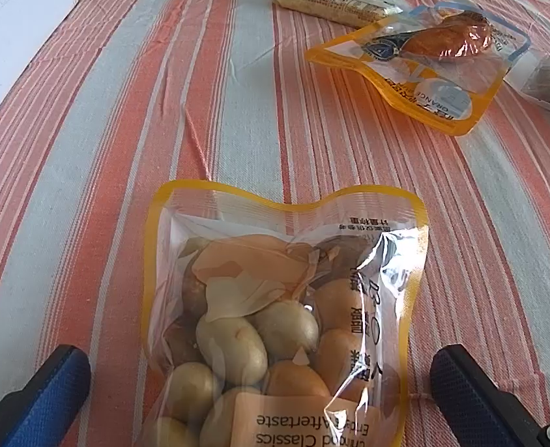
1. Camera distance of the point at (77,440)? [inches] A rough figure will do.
It's about 4 in away.
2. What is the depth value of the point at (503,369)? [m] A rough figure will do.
Looks like 0.11 m.
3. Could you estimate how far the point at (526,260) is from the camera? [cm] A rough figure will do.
About 14 cm from the camera.
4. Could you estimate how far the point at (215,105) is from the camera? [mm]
It's roughly 188 mm from the lens.
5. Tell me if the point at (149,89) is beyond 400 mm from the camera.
No
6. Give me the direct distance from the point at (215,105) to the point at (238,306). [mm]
Best guess: 123 mm.
